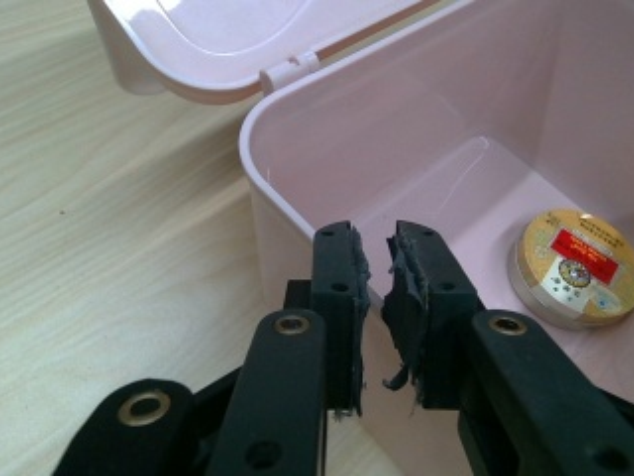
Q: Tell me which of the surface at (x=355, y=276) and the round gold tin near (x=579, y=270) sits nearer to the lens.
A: the surface at (x=355, y=276)
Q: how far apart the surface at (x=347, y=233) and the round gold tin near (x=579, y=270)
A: approximately 192 mm
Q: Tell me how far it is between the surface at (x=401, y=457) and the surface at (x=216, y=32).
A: approximately 209 mm
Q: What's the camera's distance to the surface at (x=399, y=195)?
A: approximately 274 mm
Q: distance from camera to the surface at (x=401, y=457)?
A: approximately 191 mm
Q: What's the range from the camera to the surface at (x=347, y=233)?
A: approximately 99 mm
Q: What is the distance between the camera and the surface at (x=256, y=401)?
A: approximately 56 mm
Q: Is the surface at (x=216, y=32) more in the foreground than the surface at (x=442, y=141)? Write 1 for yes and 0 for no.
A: 1
